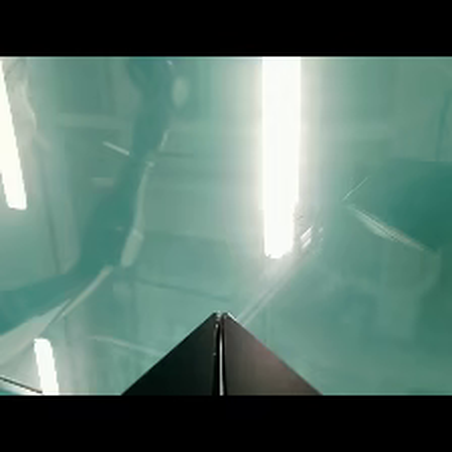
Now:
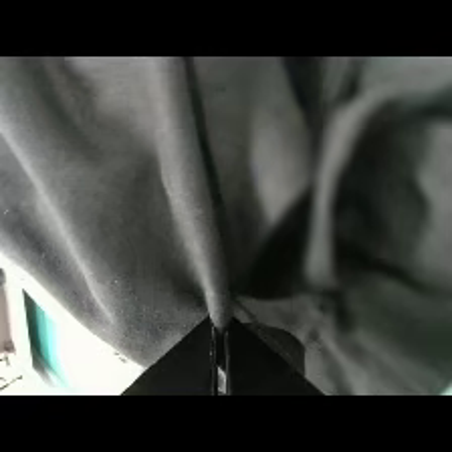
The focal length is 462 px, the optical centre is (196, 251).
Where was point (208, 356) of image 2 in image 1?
on the gripper
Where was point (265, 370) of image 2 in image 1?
on the gripper
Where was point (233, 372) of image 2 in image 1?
on the gripper
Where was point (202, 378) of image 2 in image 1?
on the gripper
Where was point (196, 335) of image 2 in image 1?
on the gripper
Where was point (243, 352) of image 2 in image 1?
on the gripper
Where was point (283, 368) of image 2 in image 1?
on the gripper
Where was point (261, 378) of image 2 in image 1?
on the gripper
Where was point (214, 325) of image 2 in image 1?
on the gripper
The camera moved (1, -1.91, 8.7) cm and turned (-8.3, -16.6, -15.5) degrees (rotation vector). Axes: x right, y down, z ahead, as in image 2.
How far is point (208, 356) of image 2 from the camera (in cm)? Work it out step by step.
In image 1: it moves with the camera, so can't triangulate
Depth by eye ≈ 12.9 cm
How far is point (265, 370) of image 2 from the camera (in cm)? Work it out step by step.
In image 1: it moves with the camera, so can't triangulate
Depth by eye ≈ 11.6 cm
